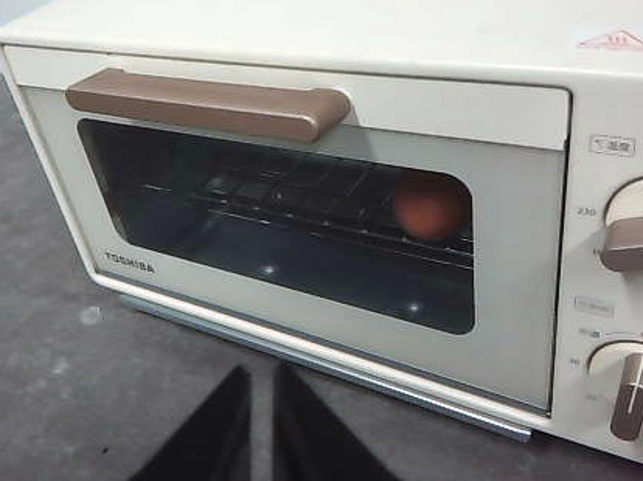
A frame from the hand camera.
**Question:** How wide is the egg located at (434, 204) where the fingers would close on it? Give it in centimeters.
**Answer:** 3.3 centimeters

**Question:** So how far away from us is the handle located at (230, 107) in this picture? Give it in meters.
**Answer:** 0.274 meters

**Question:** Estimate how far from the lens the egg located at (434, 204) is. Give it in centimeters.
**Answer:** 28.5 centimeters

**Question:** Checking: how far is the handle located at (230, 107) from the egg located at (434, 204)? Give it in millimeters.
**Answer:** 91 millimeters

